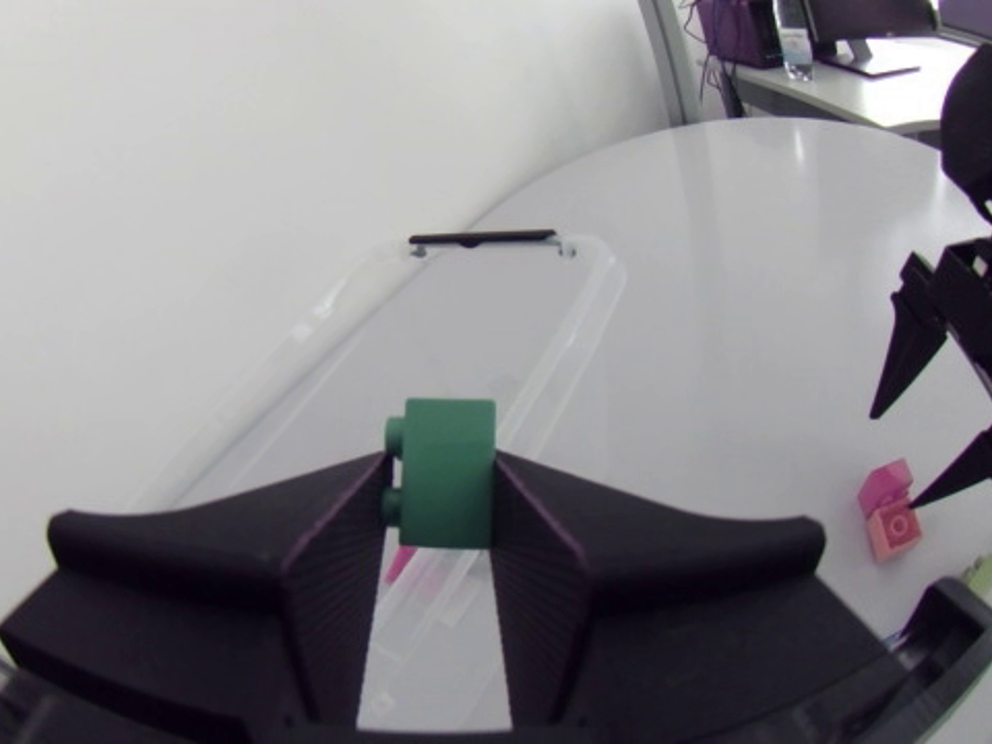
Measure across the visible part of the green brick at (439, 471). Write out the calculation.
Actual size ≈ 3.4 cm
Edges: (435, 549), (443, 400)
Apparent size = √((443 - 435)² + (549 - 400)²) = 149 px
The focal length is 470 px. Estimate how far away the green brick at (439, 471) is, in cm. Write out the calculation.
Distance = focal length · actual size / apparent size = 470 · 3.4 / 149 = 10.7 cm
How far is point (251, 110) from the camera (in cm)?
47.0
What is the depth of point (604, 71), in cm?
93.4
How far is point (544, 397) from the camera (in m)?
0.170
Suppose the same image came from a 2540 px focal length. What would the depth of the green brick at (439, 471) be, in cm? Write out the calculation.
Distance = focal length · actual size / apparent size = 2540 · 3.4 / 149 = 58.0 cm
